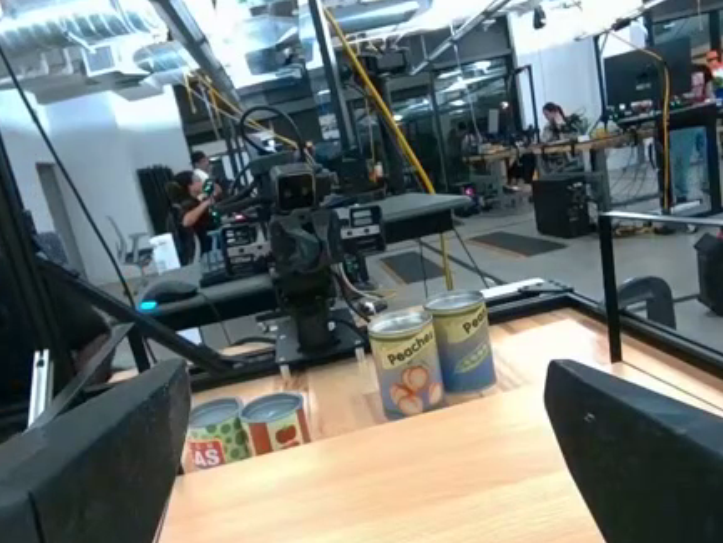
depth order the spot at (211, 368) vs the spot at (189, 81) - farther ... the spot at (189, 81)
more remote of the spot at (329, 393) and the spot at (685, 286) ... the spot at (685, 286)
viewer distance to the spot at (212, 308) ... 1.078 m
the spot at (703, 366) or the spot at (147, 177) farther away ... the spot at (147, 177)
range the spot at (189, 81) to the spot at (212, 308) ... 3.484 m
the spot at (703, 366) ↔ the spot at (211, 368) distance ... 0.588 m
